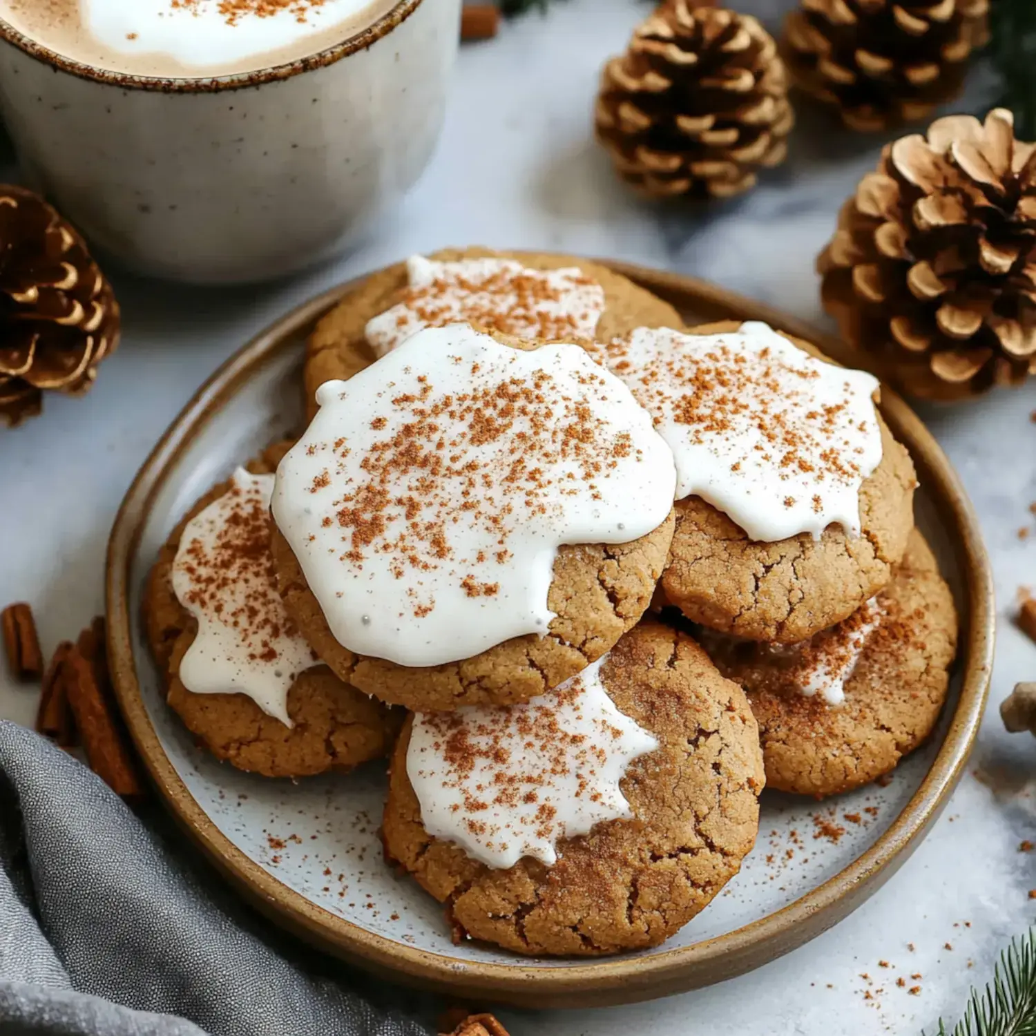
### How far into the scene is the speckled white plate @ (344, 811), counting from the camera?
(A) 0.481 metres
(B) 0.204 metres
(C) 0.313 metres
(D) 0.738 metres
(A)

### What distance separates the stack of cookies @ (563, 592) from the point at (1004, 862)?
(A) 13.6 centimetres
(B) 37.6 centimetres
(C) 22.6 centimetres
(A)

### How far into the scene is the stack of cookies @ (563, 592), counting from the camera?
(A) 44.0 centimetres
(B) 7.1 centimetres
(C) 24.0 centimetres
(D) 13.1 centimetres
(A)

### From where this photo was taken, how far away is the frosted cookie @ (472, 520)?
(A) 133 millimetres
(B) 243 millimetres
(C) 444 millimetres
(C)

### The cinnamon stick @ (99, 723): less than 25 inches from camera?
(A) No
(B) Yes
(B)

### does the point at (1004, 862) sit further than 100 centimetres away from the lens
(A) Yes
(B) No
(B)

